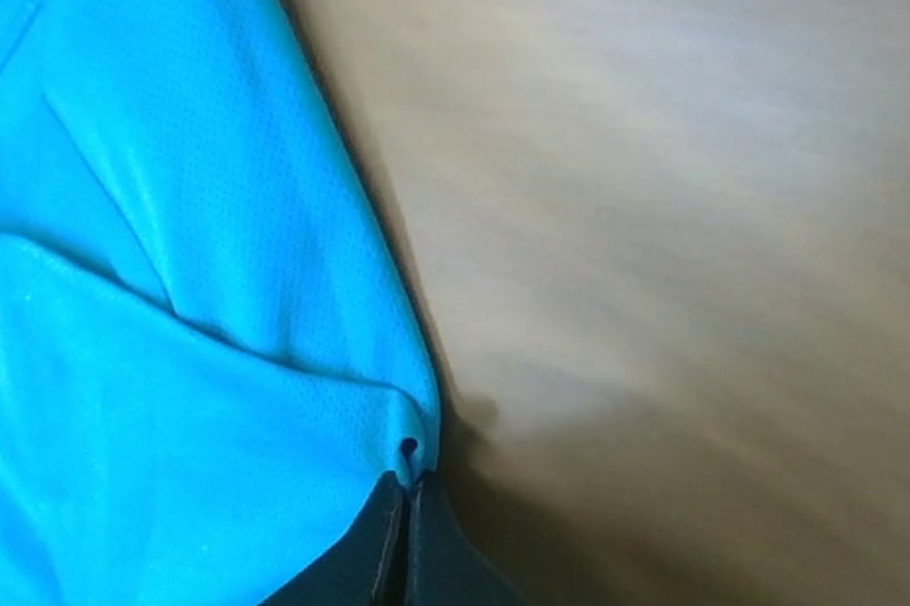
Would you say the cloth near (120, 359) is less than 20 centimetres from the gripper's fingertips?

yep

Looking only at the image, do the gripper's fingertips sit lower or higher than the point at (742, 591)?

higher

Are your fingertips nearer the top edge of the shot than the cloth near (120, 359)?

nope

